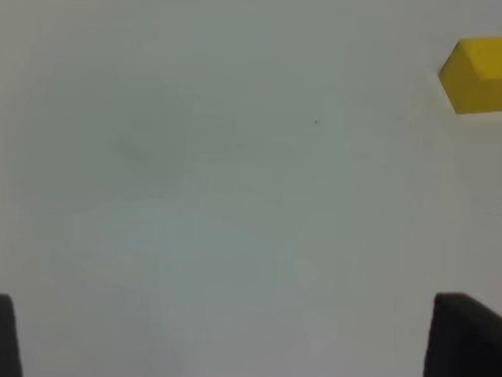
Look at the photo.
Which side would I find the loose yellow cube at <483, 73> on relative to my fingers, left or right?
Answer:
right
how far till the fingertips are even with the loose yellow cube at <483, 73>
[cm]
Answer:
32.0 centimeters
